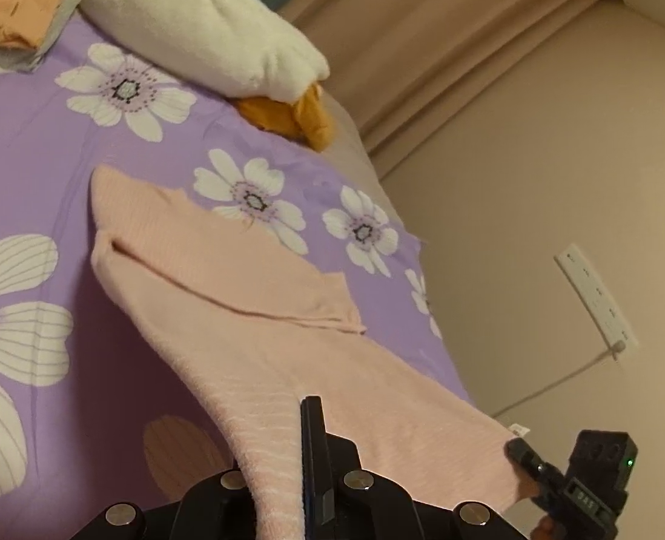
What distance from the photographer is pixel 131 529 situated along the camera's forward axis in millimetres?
57

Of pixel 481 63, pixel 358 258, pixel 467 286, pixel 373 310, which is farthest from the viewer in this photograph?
pixel 481 63

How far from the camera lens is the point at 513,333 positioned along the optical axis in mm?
1136

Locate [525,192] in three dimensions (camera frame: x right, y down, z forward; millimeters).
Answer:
(749, -316, 1296)

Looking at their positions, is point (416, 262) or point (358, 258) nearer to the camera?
point (358, 258)

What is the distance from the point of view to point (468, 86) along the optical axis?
5.105 ft

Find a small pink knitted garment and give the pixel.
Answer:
(241, 321)

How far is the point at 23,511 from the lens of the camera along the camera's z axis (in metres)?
0.13

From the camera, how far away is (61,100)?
0.39 metres

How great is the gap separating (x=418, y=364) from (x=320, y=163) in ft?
1.50

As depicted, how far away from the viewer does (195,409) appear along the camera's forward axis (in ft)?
0.94

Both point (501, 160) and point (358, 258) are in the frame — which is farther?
point (501, 160)

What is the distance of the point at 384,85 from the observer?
58.26 inches

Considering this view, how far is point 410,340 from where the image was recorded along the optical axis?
2.431 feet

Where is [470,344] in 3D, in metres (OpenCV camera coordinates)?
(0.487, 0.251, 1.231)

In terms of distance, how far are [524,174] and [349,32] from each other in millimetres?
877

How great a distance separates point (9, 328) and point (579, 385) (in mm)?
1258

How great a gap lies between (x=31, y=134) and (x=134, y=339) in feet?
0.97
